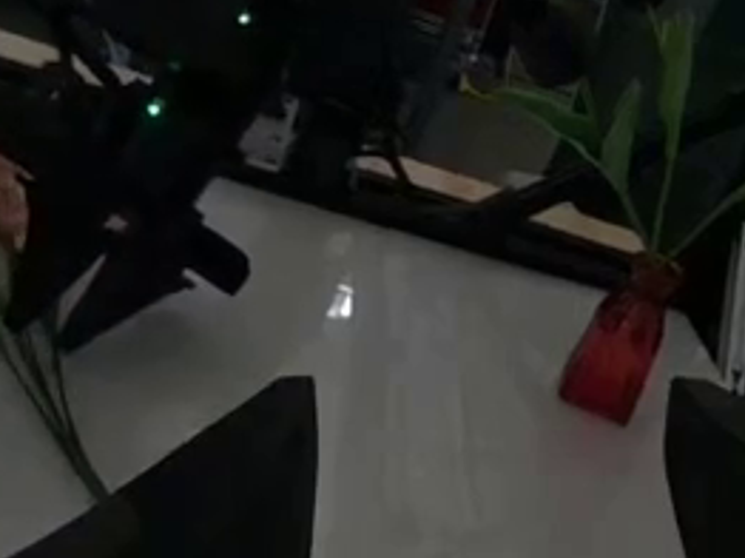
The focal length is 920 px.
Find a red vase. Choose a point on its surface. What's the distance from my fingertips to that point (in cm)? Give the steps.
Where the fingertips would meet: pixel (503, 429), depth ≈ 11.0 cm
Red vase: pixel (618, 348), depth ≈ 61.9 cm
Ahead = object depth − fingertip depth = 61.9 − 11.0 = 50.9 cm
Right of the fingertips ≈ 12.4 cm
Down from the fingertips ≈ 3.5 cm
Distance = √(ahead² + right² + down²) = √(50.9² + 12.4² + 3.5²) = 52.5 cm
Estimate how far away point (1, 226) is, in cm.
56.6
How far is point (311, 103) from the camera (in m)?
0.769
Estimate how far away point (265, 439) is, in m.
0.087
